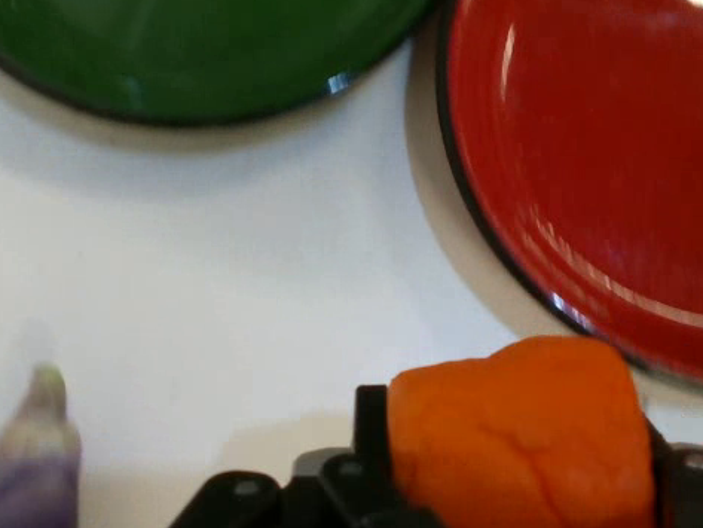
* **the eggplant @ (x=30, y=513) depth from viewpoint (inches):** 11.7
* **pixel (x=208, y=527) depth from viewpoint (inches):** 4.8
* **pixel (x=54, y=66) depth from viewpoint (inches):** 13.3
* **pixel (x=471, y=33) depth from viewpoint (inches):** 13.4
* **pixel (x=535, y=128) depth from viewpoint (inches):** 14.0
